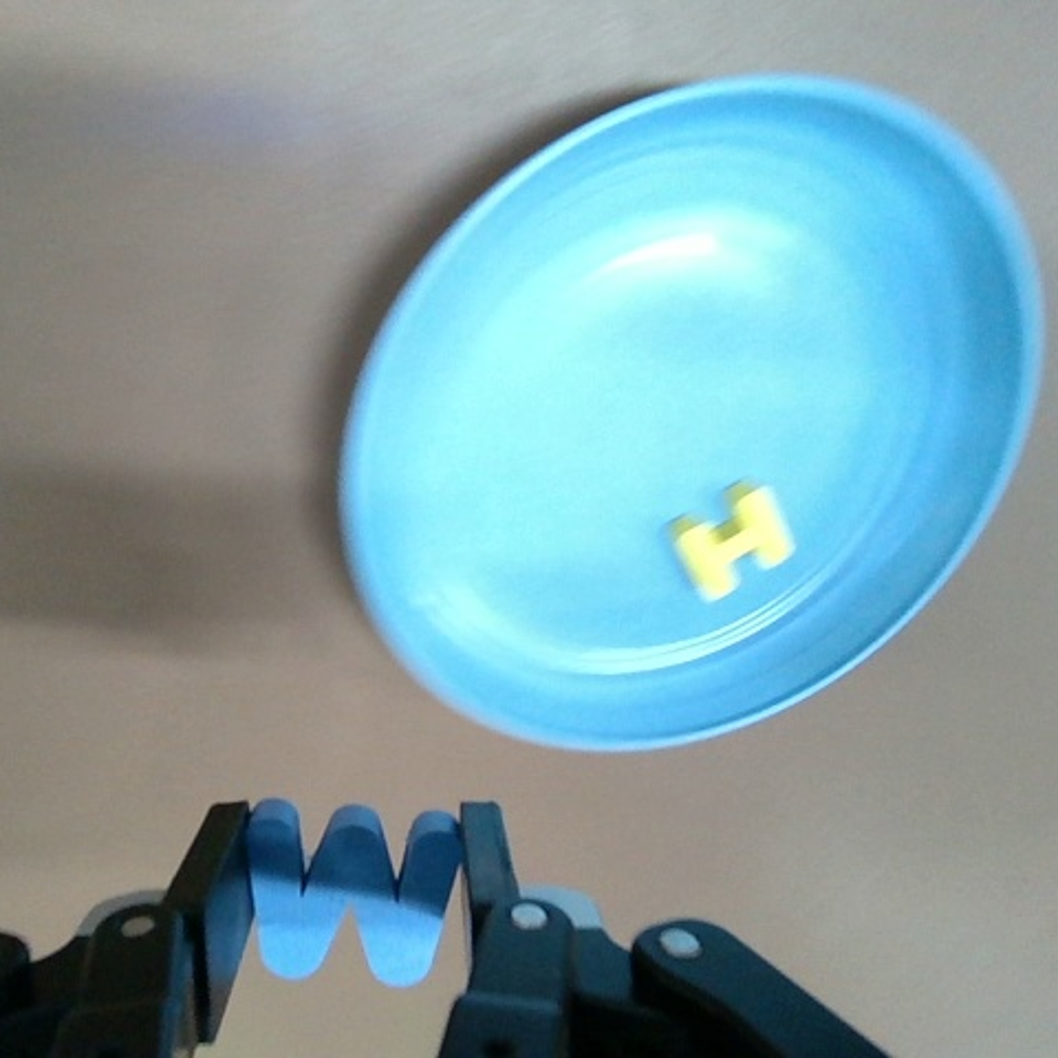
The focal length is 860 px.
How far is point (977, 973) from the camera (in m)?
0.421
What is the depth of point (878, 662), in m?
0.313
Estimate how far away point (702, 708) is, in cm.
28.3
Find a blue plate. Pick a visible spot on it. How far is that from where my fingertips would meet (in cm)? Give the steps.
Where the fingertips would meet: pixel (354, 843), depth ≈ 16.4 cm
Blue plate: pixel (583, 662), depth ≈ 28.1 cm
Forward = object depth − fingertip depth = 28.1 − 16.4 = 11.7 cm
Right of the fingertips ≈ 6.8 cm
Down from the fingertips ≈ -1.7 cm
Distance = √(forward² + right² + down²) = √(11.7² + 6.8² + (-1.7)²) = 13.6 cm
